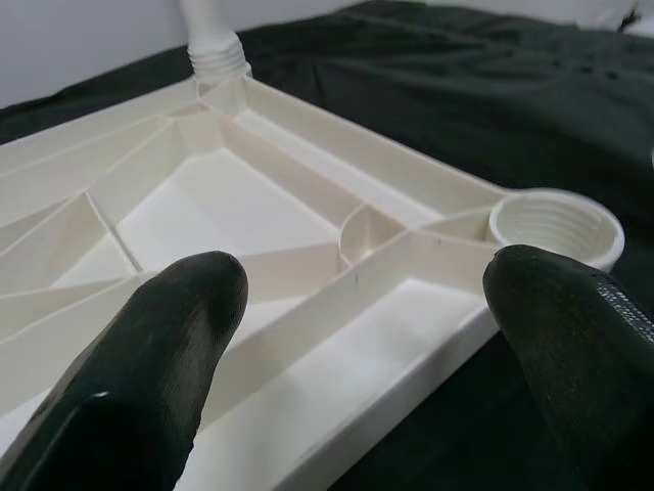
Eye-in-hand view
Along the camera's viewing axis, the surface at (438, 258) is 184 mm out.
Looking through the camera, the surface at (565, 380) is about 72 mm away.
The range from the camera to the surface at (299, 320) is 166 mm.
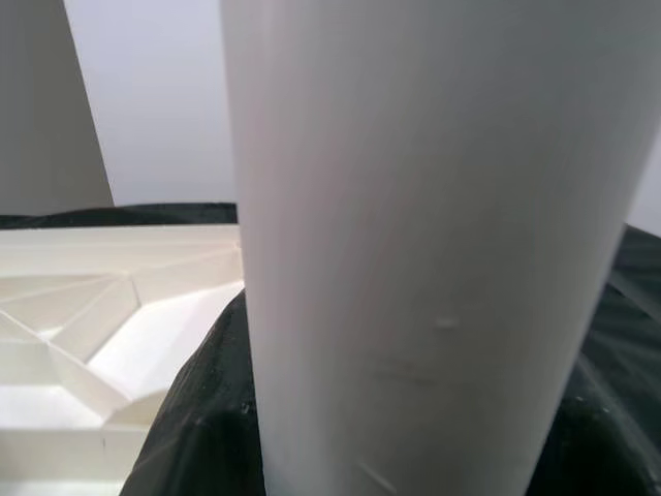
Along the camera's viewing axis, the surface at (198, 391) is 61 mm out.
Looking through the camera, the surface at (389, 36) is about 42 mm away.
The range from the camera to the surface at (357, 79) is 44 mm.
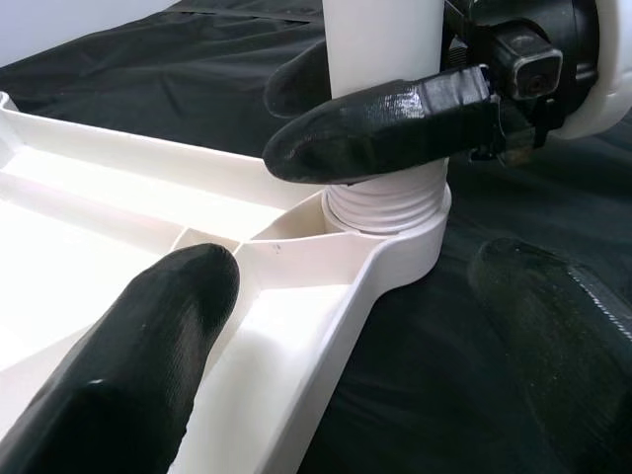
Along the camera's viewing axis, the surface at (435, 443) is 127 mm out.
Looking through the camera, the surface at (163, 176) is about 225 mm away.
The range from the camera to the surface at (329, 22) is 118 mm.
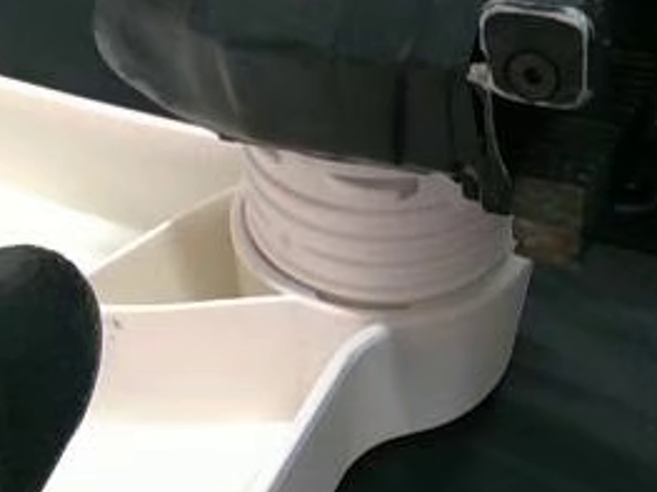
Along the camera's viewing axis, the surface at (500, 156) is 109 mm out.
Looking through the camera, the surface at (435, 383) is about 167 mm away.
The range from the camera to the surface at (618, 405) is 184 mm.
